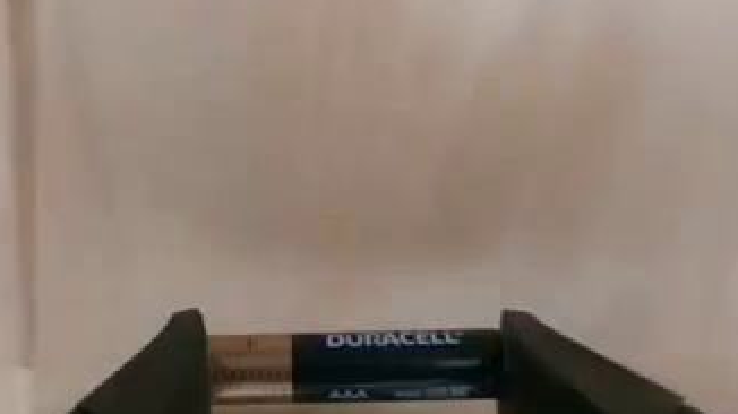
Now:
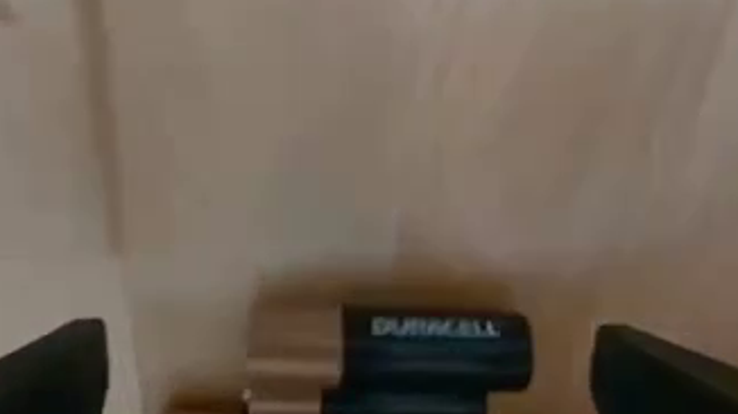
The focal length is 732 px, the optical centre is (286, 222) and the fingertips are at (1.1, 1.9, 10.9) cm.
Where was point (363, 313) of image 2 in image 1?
out of view
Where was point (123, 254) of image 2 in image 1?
[33, 367]
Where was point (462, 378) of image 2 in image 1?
out of view
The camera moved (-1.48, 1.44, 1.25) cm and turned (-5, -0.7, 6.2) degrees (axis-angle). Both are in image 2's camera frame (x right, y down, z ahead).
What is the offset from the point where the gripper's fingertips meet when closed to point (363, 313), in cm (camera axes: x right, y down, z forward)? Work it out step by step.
In image 1: out of view, so can't triangulate
Depth by eye ~ 12.4 cm
Right of the camera = (x - centre x) * depth / focal length = (363 - 286) * 12.4 / 732 = 1.3 cm
Down from the camera = (y - centre y) * depth / focal length = (313 - 222) * 12.4 / 732 = 1.5 cm
From the fingertips = (right, down, depth) - fingertips = (1.3, 1.5, 12.4) - (1.1, 1.9, 10.9) = (0.2, -0.4, 1.5) cm
Between the fingers? maybe
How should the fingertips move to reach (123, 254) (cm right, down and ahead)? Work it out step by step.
In image 1: (33, 367)
Lens distortion: small
Without the rotation = (33, 367) rotated by (5, 0.7, -6.2) degrees = (60, 327)
Disparity in y = 327 - 254 = 73 px
Pixels from centre = 327 - 222 = 105 px
Depth = (focal length * move down - pixels from centre * move ahead) / disparity = (732 * 1.44 - 105 * 1.25) / 73 = (1054.08 - 131.25) / 73 = 922.83 / 73 = 12.6 cm
Right of the camera = (x - centre x) * depth / focal length = (123 - 286) * 12.6 / 732 = -2.8 cm
Down from the camera = (y - centre y) * depth / focal length = (254 - 222) * 12.6 / 732 = 0.6 cm
From the fingertips = (right, down, depth) - fingertips = (-2.8, 0.6, 12.6) - (1.1, 1.9, 10.9) = (-3.9, -1.3, 1.7) cm
Between the fingers? no
